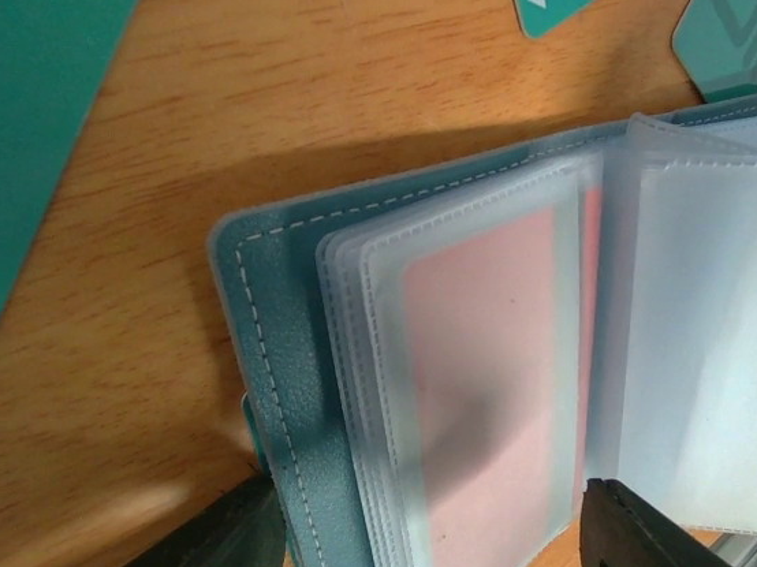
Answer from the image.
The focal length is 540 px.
side-to-side offset of the teal card @ (738, 43) from fingertips
No need to be exact. Answer in a sentence.

With respect to the gripper tips, the lateral displacement of the teal card @ (738, 43) is 7 cm to the right.

Determine the lateral and vertical displacement of the end effector required to align it with the card holder @ (261, 247) in the tool frame. No need to be exact. Answer in a sentence.

Before approaching the card holder @ (261, 247), the arm must first move 2 cm to the left and 5 cm up.

Ignoring left-right and up-down, how far ahead of the fingers along the approach axis is the teal card @ (738, 43)? No need to be exact. Answer in a sentence.

In the pointing direction, the distance still to close between the jaws and the teal card @ (738, 43) is 7 cm.

Depth estimate for the card holder @ (261, 247), please. No need to be exact. Answer in a sentence.

In camera coordinates, the card holder @ (261, 247) has a depth of 7 cm.

